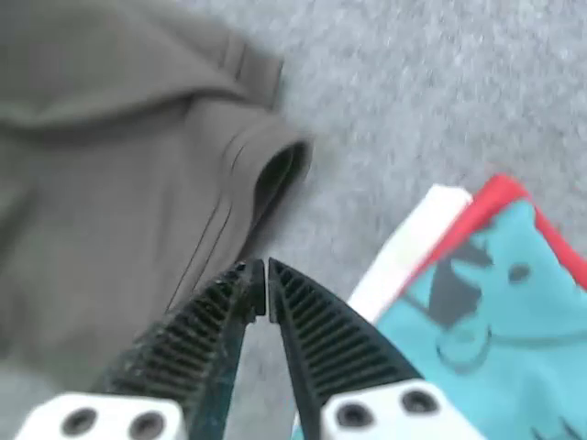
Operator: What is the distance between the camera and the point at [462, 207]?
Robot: 0.183m
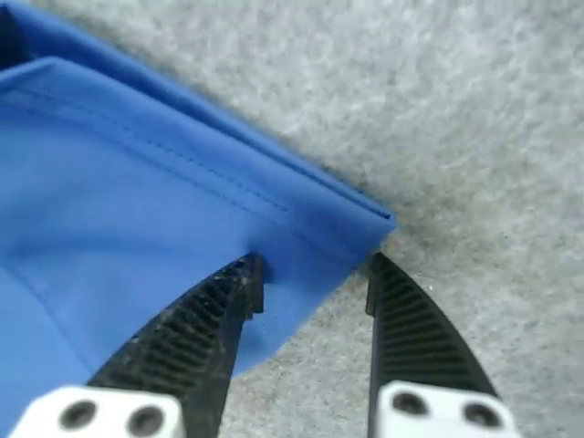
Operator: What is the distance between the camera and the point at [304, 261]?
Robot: 0.122m
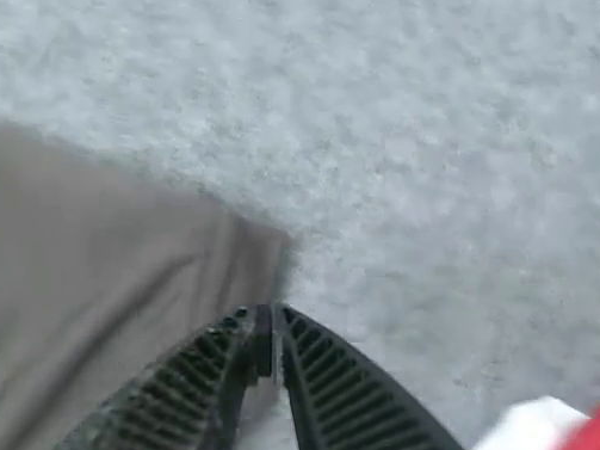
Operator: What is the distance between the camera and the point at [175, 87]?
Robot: 0.177m
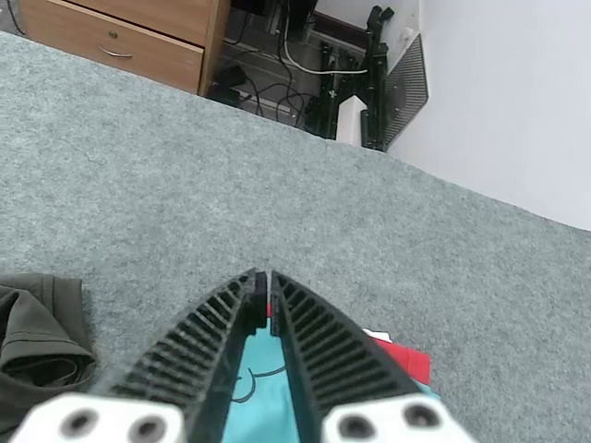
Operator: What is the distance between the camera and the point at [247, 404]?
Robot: 0.301m
